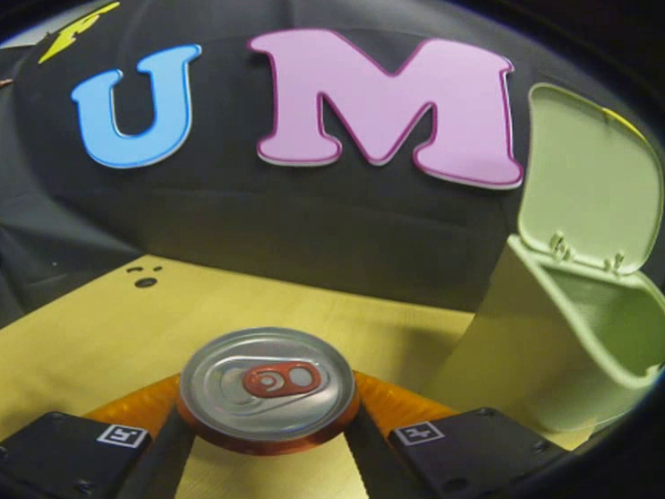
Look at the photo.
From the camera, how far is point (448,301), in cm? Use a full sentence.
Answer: From the viewpoint of this photo, point (448,301) is 53.5 cm away.
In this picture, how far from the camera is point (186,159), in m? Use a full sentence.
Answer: The camera sees point (186,159) at a depth of 0.408 m.
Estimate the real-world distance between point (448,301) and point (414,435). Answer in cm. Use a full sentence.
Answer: Point (414,435) lies at a distance from point (448,301) of about 52.3 cm.
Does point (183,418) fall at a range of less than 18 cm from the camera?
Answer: Yes.
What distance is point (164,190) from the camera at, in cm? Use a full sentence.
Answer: Point (164,190) appears at a camera distance of 45.7 cm.
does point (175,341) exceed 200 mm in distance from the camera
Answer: Yes.
